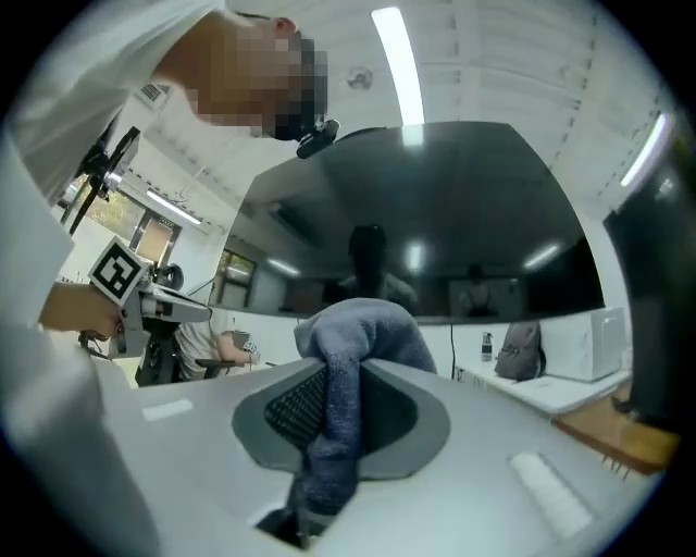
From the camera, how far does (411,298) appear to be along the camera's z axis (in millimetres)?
229

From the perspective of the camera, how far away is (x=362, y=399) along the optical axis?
0.288 feet

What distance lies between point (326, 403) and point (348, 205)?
0.34m

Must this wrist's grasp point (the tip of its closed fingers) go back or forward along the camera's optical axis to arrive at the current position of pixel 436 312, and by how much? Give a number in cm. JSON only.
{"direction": "forward", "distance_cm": 10.5}

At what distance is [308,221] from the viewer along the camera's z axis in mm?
354

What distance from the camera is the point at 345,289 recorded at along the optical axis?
26.6 cm

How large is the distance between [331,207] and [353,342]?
318 millimetres

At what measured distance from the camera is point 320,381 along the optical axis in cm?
8.5

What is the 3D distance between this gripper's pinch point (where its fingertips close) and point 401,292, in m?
0.16

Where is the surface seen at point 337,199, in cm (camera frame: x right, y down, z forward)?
(-2.2, -17.2, 34.8)

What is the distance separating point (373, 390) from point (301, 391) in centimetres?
3.9

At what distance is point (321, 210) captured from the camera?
0.35m

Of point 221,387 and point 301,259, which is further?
point 301,259

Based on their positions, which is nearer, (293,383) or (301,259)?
(293,383)

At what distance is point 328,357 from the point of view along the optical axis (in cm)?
9.2

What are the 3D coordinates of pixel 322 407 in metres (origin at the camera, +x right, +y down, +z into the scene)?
(-0.016, 0.083, 0.087)

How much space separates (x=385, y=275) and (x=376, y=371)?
185mm

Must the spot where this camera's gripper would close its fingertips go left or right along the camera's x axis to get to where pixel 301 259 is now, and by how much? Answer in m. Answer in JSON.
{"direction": "left", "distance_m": 0.085}

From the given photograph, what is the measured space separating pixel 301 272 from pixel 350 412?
10.24 inches

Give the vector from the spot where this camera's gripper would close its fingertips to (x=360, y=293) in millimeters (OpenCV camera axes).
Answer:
(27, -26, 149)

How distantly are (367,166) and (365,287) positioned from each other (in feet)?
1.01

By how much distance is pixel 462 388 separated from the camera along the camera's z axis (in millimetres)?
55

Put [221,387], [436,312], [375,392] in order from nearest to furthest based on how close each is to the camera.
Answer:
[221,387], [375,392], [436,312]

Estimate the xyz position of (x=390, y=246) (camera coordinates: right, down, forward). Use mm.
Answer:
(72, -50, 266)

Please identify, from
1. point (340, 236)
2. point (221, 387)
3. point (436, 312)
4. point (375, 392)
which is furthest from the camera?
point (340, 236)

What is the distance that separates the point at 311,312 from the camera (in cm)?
27.2

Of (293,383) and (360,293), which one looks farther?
(360,293)
